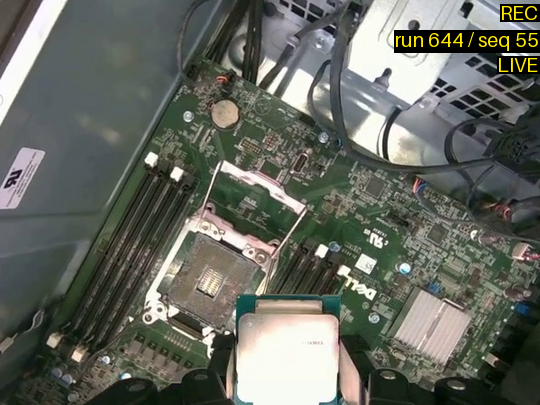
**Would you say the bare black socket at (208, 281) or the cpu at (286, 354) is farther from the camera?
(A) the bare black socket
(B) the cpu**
(A)

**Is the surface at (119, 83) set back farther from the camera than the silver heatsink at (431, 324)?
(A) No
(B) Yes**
(A)

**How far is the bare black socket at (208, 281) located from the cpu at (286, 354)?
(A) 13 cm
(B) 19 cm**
(A)

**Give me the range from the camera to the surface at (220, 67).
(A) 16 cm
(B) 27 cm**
(B)

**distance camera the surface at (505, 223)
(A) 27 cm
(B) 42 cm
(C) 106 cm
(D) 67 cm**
(A)

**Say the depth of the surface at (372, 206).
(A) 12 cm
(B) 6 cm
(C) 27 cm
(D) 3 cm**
(C)

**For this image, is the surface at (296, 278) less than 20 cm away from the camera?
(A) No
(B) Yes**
(A)

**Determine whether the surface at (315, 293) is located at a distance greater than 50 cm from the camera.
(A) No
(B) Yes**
(A)

